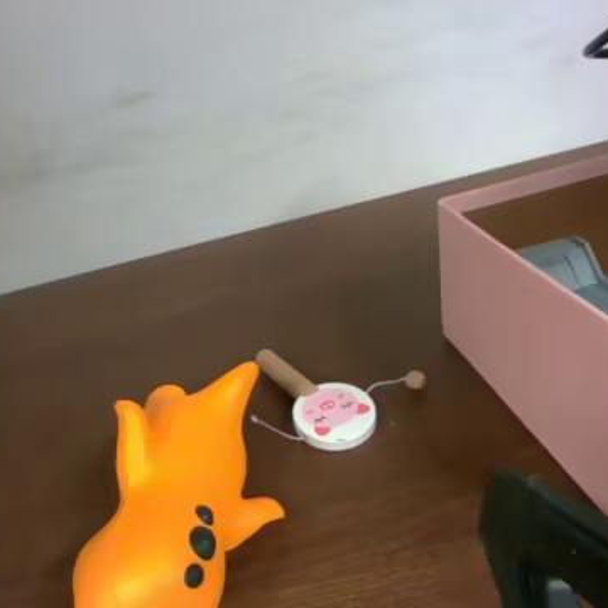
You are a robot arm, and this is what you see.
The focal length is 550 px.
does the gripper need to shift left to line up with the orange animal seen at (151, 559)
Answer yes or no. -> yes
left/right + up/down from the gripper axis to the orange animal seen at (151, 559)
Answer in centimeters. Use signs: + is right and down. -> -2.9, 10.9
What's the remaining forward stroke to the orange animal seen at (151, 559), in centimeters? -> 7.5
